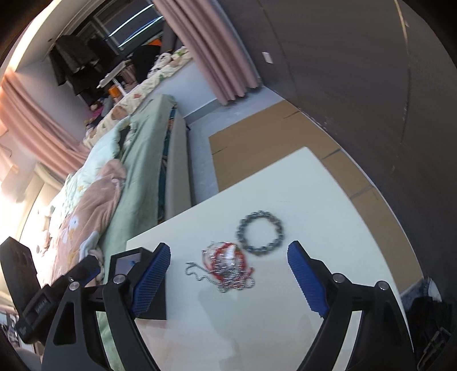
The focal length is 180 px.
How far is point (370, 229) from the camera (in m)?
0.498
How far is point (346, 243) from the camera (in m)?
0.171
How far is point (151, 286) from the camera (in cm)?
8.2
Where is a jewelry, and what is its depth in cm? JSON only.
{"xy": [264, 250], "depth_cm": 21.8}
